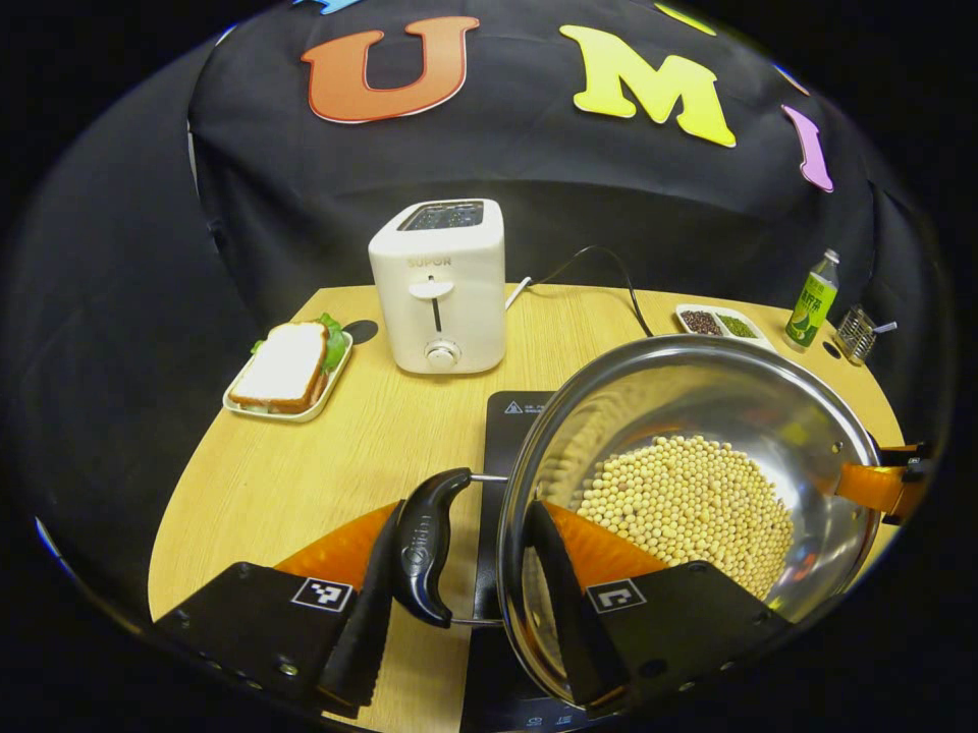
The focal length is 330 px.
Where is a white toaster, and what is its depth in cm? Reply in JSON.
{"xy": [439, 245], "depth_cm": 23.8}
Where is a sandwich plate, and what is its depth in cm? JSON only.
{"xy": [254, 410], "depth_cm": 26.7}
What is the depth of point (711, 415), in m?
0.195
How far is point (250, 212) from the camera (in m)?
0.415
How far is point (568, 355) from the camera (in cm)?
35.2
